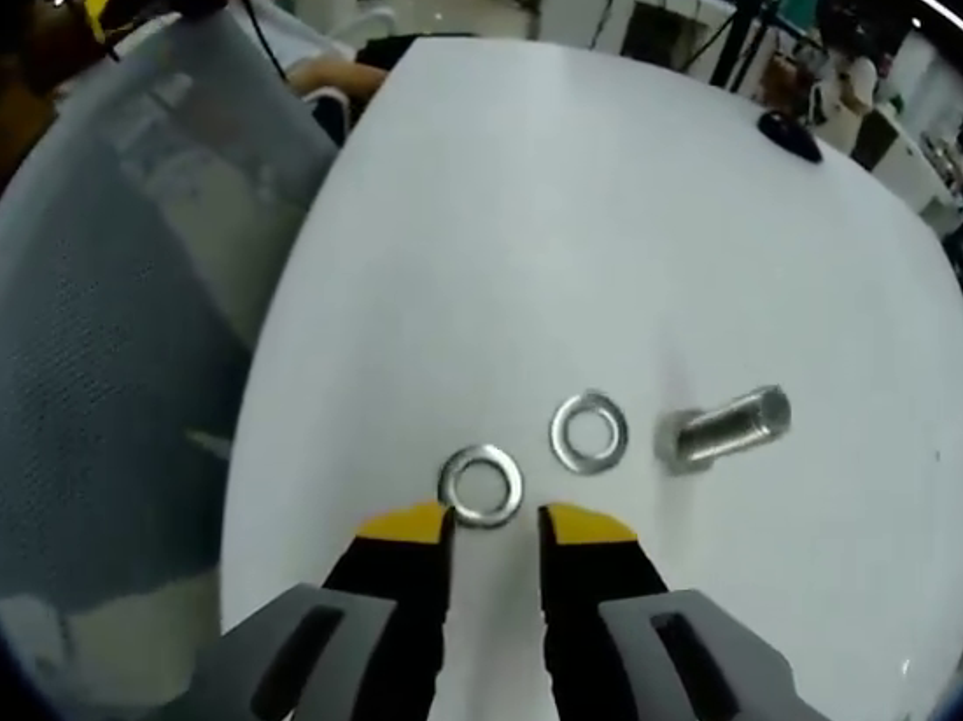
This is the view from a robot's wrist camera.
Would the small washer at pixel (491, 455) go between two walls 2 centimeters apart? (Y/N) N
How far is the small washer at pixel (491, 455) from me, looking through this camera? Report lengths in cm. 14.9
